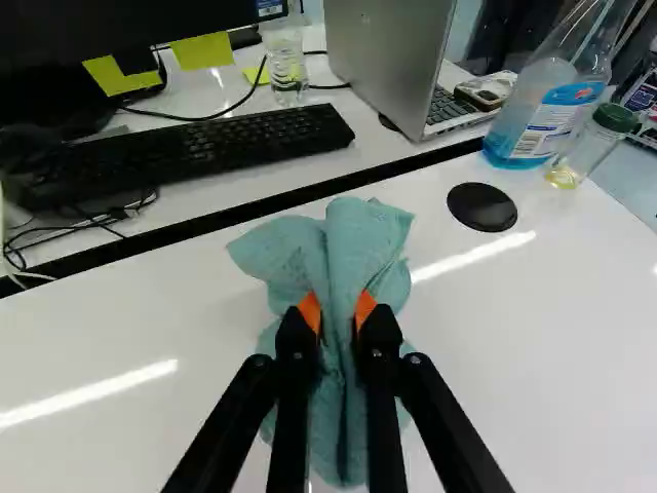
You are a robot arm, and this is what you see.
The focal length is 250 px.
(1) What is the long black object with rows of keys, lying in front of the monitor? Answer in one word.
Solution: Keyboard
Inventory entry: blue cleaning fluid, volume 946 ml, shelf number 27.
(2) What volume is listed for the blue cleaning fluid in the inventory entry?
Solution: The listed volume is 946 ml.
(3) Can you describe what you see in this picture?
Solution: My gripper is holding a teal cloth on a shiny white desk, with a keyboard, a laptop, bottles and yellow sticky notes behind it.
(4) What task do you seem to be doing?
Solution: I seem to be wiping the white desk with a cloth.
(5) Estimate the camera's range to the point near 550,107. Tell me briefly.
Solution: 28.6cm from the camera.
